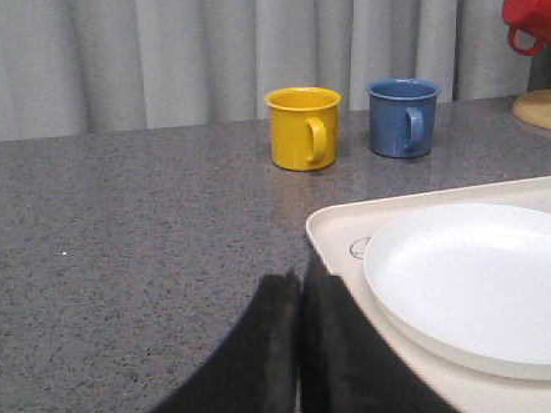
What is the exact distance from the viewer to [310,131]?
1.939ft

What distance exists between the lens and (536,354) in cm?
35.1

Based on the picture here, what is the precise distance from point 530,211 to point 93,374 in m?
0.333

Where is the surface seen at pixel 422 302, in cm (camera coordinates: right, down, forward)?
(9.7, 6.3, 40.3)

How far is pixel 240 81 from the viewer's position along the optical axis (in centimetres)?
77.2

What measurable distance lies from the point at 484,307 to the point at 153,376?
209 mm

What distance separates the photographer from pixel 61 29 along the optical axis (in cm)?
68.9

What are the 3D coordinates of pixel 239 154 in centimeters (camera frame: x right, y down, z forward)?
(-3.9, -5.7, 66.4)

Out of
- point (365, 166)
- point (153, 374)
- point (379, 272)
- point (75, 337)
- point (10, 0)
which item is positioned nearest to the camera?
point (153, 374)

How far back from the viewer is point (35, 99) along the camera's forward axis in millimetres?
713

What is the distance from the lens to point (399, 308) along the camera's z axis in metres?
0.397

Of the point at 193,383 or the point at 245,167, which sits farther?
the point at 245,167

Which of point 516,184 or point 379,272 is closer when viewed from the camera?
point 379,272

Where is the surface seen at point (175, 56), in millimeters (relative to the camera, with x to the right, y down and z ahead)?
(-119, -178, 729)

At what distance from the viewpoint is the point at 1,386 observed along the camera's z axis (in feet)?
1.171

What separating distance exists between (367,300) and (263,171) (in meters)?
0.243

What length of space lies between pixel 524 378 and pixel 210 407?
301 millimetres

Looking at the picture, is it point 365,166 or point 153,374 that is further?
point 365,166

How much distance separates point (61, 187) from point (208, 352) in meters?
0.302

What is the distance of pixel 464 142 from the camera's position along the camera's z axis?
672mm

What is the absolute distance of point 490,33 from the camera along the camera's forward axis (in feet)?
2.599

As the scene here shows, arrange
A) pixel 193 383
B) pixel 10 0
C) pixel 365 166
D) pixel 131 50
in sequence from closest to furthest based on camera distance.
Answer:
pixel 193 383
pixel 365 166
pixel 10 0
pixel 131 50

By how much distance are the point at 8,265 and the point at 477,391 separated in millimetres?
344
